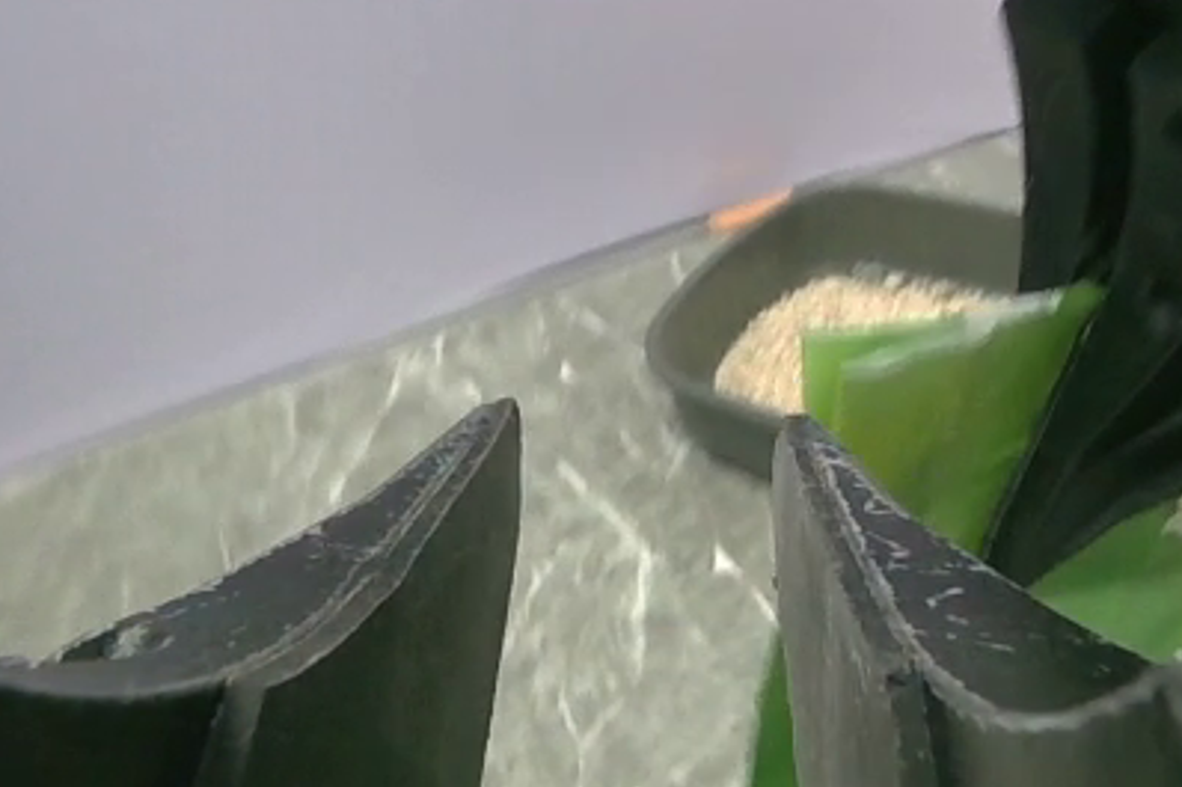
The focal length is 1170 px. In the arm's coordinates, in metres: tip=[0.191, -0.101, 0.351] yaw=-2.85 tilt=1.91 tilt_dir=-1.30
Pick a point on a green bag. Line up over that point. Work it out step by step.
Green bag: pixel (931, 405)
Going straight down, the gripper lands: below the image
Gap right in the image ≈ 0.043 m
Gap up in the image ≈ 0.039 m
Image right, in the arm's axes = (cos(yaw), sin(yaw)) = (cos(-2.85), sin(-2.85)) = (-0.958, -0.287)
Image up, in the arm's axes = (-sin(yaw), cos(yaw)) = (0.287, -0.958)
Move = gap right × image right + gap up × image up = 0.043 × (-0.958, -0.287) + 0.039 × (0.287, -0.958) = (-0.030, -0.050) m
Goal = tip + move = (0.191, -0.101) + (-0.030, -0.050) = (0.161, -0.151) m
Length of the move = √((-0.030)² + (-0.050)²) = 0.058 m
Lined up before moving (within 0.02 m)? 0.058 ≥ 0.02, so no
